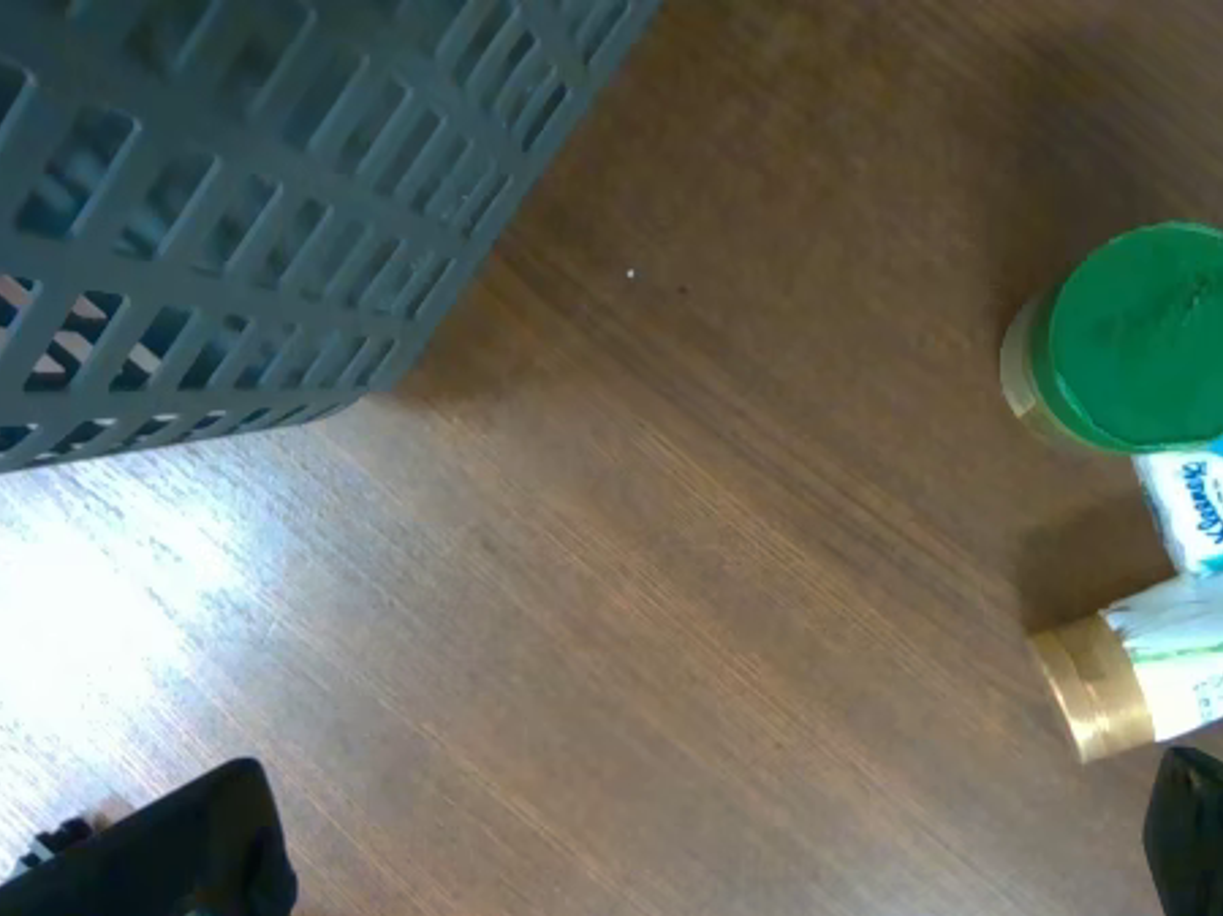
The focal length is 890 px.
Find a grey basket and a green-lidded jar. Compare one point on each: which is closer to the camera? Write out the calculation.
Grey basket: at (188, 188), depth ≈ 18.5 cm
Green-lidded jar: at (1148, 351), depth ≈ 25.1 cm
Depths: 18.5 < 25.1
Closer to the camera: grey basket
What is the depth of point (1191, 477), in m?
0.303
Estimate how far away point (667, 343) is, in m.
0.359
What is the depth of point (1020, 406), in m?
0.322
